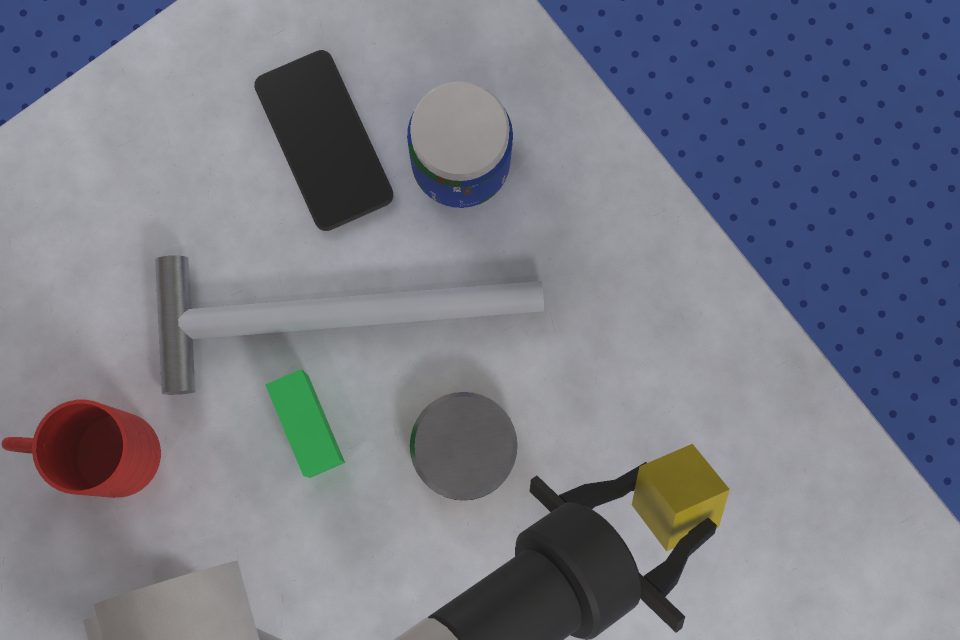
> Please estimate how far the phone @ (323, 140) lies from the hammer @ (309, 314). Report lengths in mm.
150
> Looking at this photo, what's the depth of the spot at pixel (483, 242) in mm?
1155
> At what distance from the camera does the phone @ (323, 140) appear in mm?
1158
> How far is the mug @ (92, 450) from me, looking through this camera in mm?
1124
